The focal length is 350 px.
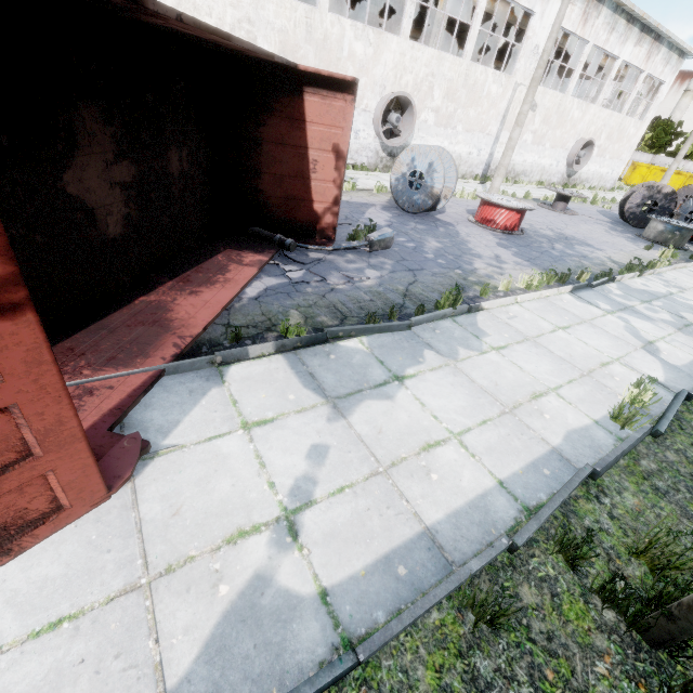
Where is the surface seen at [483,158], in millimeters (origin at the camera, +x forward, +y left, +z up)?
(21484, -8493, 11649)

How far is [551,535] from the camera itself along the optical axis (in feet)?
9.93

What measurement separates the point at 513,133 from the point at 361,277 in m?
14.2

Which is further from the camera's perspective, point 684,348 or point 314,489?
point 684,348

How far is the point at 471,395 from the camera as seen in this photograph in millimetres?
4457

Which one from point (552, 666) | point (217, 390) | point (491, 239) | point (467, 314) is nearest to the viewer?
point (552, 666)

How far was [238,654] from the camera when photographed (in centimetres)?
209

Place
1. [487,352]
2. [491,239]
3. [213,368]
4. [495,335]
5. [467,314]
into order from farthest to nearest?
[491,239]
[467,314]
[495,335]
[487,352]
[213,368]

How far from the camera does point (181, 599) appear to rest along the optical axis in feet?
7.40

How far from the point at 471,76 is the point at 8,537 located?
23.4m

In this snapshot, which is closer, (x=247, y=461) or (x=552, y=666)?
(x=552, y=666)

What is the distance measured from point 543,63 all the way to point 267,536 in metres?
19.5

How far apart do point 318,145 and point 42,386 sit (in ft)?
21.6

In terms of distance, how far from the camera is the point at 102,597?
2199 mm

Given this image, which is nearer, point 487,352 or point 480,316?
point 487,352

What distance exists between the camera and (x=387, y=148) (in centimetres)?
1769

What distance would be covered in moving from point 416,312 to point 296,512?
12.9 feet

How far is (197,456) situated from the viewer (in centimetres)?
311

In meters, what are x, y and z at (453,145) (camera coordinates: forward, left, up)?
(19.73, -6.07, 11.44)

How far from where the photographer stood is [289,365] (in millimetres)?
4348

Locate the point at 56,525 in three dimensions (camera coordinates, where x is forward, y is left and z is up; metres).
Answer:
(2.34, 1.95, -1.21)

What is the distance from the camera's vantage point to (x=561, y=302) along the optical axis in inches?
299

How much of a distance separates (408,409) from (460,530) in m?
1.39
